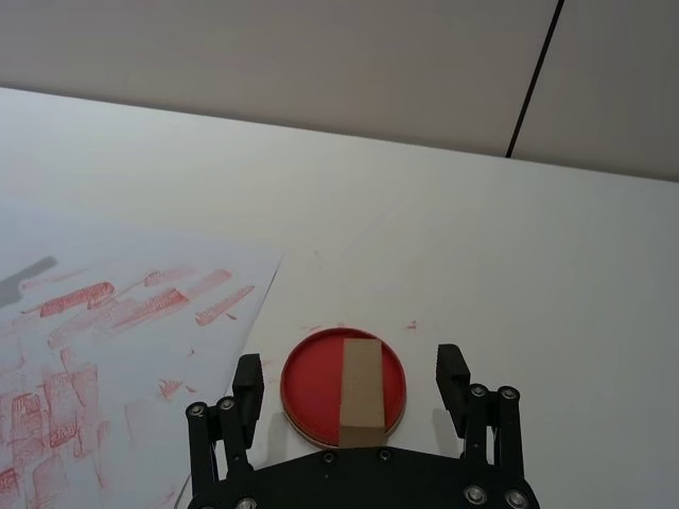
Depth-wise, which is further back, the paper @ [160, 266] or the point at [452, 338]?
paper @ [160, 266]
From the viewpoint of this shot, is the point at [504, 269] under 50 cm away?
yes
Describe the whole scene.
A black two-fingered gripper is positioned over a round red dish or lid with a tan rectangular block on it. To the left is a white sheet covered in red marks and smudges, with a pale wall or panel in the background.
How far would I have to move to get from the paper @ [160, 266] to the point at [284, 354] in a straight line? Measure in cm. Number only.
11.4
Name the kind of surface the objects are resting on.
A white tabletop
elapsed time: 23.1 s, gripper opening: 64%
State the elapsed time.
23.1 s
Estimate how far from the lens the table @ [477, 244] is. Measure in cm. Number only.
30.0
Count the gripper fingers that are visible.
Two
